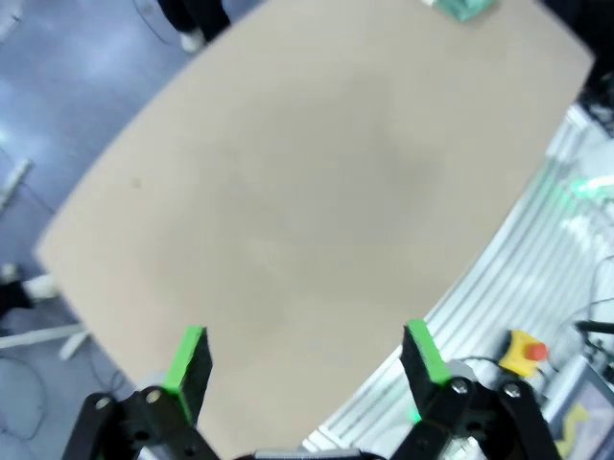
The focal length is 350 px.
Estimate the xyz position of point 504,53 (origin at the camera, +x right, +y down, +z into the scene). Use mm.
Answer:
(403, -373, 559)

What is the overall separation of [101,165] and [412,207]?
0.552 m

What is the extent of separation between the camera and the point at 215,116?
0.557 metres

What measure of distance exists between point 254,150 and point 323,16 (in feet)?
1.005

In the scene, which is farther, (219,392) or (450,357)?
(450,357)

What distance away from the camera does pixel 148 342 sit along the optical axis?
51.9 cm

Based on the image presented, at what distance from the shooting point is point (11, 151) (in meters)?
1.540

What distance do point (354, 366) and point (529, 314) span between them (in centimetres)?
43.1

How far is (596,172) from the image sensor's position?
0.607 metres

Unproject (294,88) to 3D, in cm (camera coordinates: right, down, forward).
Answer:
(-2.1, -25.2, 55.8)

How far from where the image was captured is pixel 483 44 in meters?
0.561

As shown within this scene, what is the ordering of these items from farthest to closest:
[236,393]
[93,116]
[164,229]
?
[93,116]
[164,229]
[236,393]

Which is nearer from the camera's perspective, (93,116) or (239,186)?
(239,186)

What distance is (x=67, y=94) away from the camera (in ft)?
5.102

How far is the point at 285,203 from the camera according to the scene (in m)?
0.537

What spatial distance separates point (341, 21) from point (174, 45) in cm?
137.7

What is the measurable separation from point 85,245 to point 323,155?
17.70 inches

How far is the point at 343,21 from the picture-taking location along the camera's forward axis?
22.49 inches

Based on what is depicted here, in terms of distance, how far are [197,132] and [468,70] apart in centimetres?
51.0

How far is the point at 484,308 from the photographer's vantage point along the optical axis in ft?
2.104

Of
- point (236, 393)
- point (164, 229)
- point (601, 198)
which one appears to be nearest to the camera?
point (236, 393)

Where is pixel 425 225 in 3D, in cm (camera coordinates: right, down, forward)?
(18.7, -1.7, 52.5)

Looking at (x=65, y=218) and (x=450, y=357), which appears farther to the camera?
(x=450, y=357)
